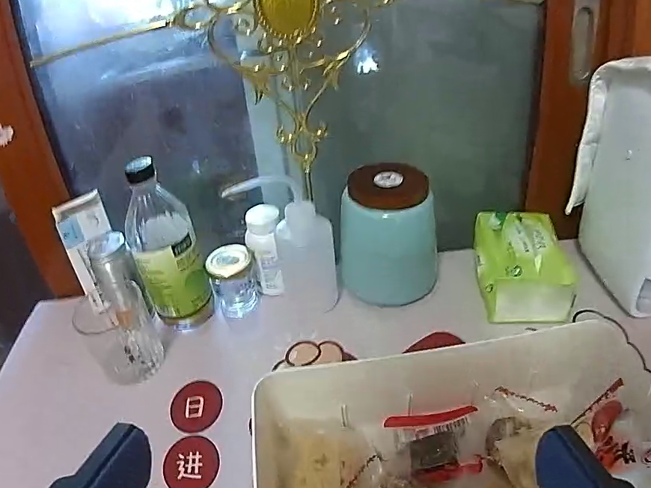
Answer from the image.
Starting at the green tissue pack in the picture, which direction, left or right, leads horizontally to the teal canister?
left

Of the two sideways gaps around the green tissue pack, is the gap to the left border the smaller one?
no

